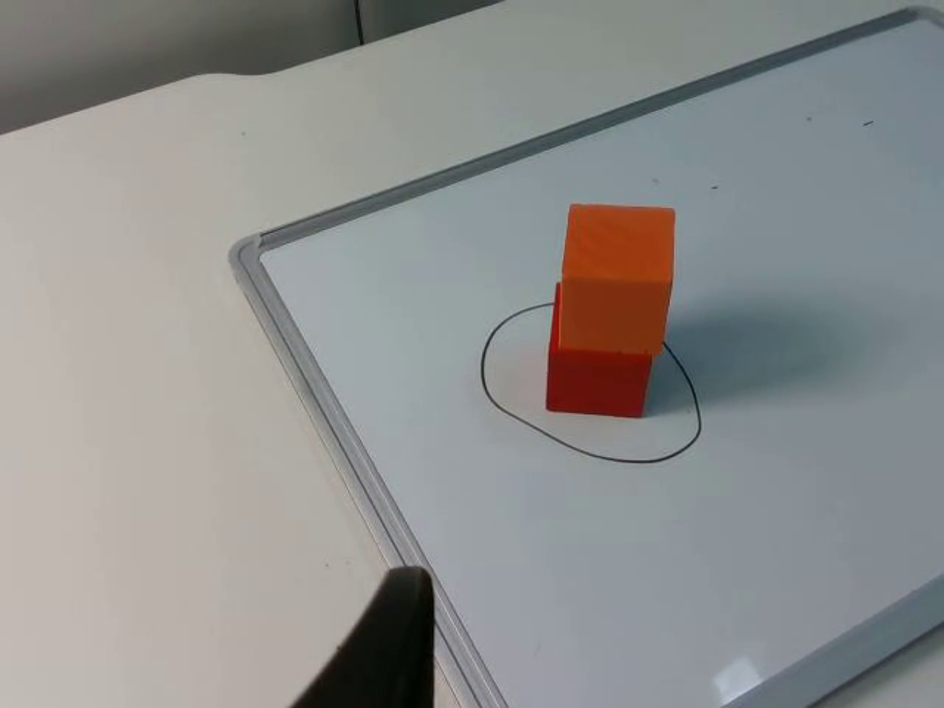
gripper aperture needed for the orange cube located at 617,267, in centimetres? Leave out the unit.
4.8
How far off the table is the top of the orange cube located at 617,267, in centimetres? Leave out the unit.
10.6
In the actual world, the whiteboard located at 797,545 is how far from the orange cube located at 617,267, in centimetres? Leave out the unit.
15.4
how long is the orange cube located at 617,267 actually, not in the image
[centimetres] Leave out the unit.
6.8
